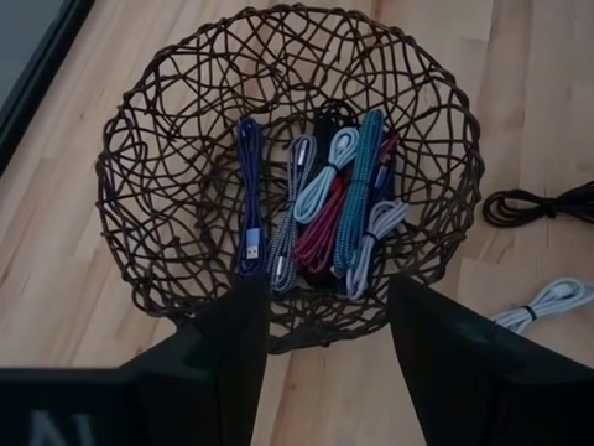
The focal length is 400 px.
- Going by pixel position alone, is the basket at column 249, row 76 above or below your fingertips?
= above
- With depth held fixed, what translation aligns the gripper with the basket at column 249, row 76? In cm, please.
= left 6.5 / up 6.0
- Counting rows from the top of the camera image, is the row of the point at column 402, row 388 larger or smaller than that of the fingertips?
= larger
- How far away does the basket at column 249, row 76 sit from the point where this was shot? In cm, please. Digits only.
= 42.4
